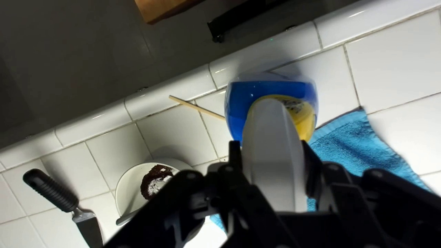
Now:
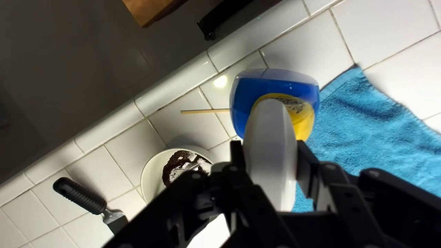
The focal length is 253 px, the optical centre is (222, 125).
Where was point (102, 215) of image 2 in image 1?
[72, 213]
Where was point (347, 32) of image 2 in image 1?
[358, 72]
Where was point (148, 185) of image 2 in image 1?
[124, 192]
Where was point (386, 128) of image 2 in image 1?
hidden
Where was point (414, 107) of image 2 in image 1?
[413, 161]
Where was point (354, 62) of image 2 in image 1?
[359, 105]
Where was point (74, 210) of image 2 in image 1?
[43, 203]
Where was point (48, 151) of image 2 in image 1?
[34, 125]
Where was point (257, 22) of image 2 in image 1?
[266, 44]
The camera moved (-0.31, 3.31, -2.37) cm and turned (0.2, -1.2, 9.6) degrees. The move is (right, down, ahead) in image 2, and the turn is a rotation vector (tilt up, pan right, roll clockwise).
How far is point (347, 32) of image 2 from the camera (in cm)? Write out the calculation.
In image 1: (358, 72)
Lens distortion: small
Corrected for the turn = (358, 72) rotated by (-0.2, 1.2, -9.6) degrees = (354, 50)
Disparity in y = 50 - 32 = 18 px
Pixels from centre = 50 - 125 = -75 px
Depth = (focal length * move down - pixels from centre * move ahead) / disparity = (253 * 3.31 - (-75) * (-2.37)) / 18 = (837.43 - 177.75) / 18 = 659.68 / 18 = 36.6 cm
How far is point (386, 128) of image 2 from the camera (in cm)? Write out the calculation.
In image 1: hidden, so can't triangulate
Depth by eye: about 38.5 cm
